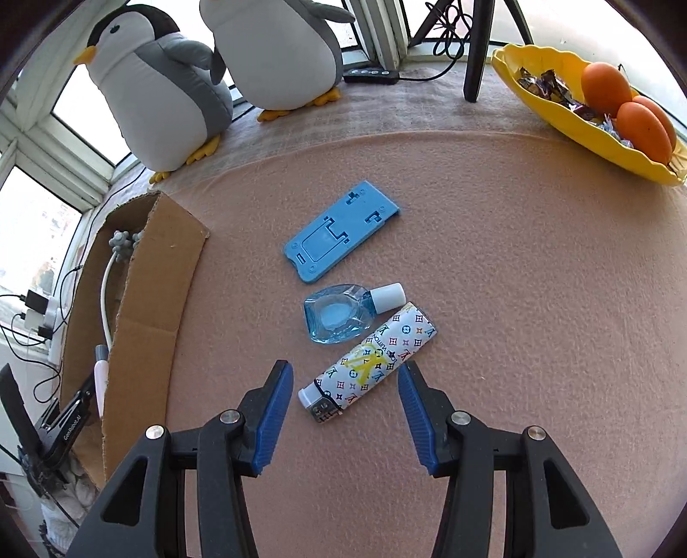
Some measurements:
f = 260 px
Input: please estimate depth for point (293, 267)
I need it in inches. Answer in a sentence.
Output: Along the camera's viewing axis, point (293, 267) is 7.0 in out.
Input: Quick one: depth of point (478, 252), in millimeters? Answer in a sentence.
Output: In this image, the depth of point (478, 252) is roughly 145 mm.
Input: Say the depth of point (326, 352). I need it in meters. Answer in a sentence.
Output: From the lens, point (326, 352) is about 0.154 m away.
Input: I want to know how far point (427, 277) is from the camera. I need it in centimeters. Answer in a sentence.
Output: Relative to the camera, point (427, 277) sits at a depth of 15.0 cm.
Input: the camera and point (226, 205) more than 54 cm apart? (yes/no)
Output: no
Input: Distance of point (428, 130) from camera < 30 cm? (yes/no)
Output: yes
